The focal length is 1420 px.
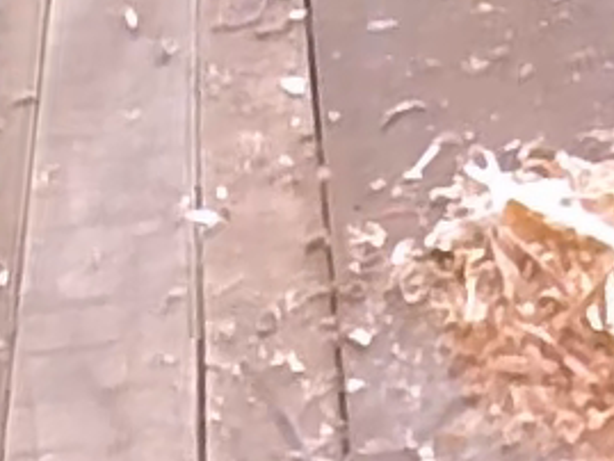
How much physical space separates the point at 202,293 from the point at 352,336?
3.36 inches

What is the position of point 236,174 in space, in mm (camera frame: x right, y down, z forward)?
(-36, -29, 735)

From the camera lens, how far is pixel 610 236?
2.083 ft

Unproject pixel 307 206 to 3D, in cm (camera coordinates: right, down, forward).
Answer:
(0.0, -1.2, 71.1)

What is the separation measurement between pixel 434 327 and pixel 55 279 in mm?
190

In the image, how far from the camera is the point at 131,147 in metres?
0.754

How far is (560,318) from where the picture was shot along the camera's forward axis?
612 millimetres

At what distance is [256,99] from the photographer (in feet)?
2.525

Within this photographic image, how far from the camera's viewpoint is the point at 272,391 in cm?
64.3

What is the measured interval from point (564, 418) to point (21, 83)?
0.372 meters

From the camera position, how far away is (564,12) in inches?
30.28

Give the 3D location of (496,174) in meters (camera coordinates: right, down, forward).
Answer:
(0.090, -0.027, 0.668)

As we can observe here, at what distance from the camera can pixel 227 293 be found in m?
0.690

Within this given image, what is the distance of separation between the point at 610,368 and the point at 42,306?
0.272 meters

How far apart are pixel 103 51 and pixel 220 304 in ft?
0.612

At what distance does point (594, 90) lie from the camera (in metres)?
0.730

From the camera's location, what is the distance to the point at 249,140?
2.465 feet
